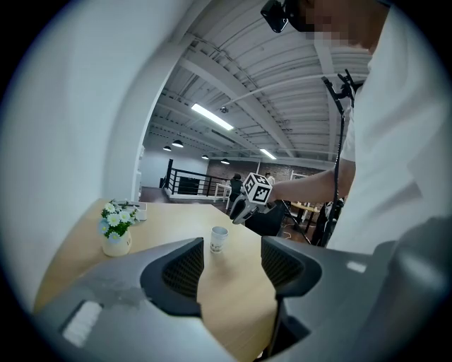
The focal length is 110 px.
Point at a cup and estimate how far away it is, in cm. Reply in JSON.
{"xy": [219, 239], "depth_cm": 41.2}
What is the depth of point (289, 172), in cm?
424.0
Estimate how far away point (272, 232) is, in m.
1.18
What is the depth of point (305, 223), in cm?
339.4
